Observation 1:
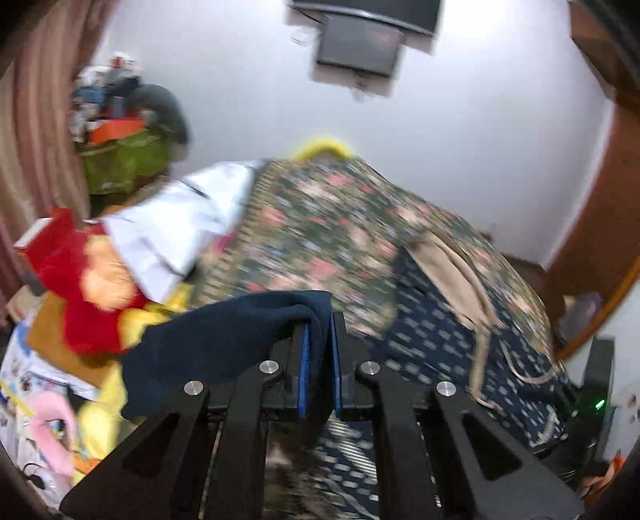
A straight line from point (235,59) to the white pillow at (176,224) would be 1.13 m long.
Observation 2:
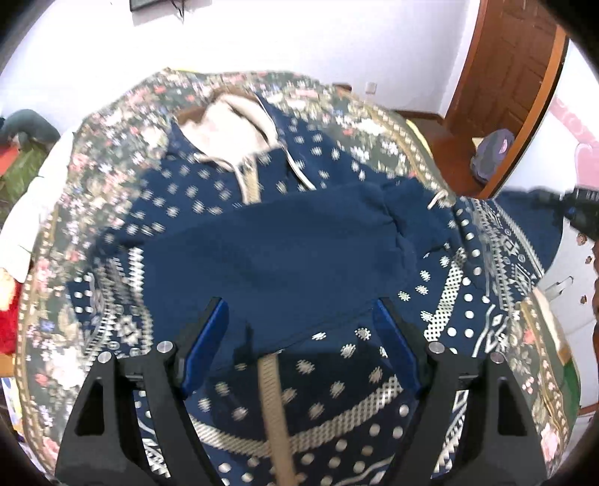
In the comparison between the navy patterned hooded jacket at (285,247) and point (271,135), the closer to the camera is the navy patterned hooded jacket at (285,247).
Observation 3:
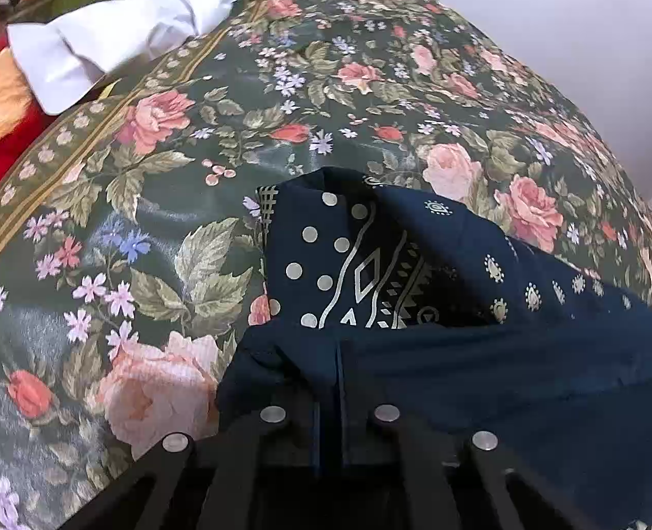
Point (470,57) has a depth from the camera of 0.37 m.
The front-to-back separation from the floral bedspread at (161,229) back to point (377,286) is 0.02 m.
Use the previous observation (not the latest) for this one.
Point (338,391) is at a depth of 0.14 m.
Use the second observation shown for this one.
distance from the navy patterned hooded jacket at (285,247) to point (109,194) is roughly 0.31 m
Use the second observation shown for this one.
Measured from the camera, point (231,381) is 0.15 m away.
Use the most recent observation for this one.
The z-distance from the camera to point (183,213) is 0.14 m.
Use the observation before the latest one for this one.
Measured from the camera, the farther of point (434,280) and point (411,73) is point (411,73).
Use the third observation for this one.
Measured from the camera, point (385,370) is 0.11 m away.
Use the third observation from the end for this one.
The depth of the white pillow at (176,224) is 0.42 m.
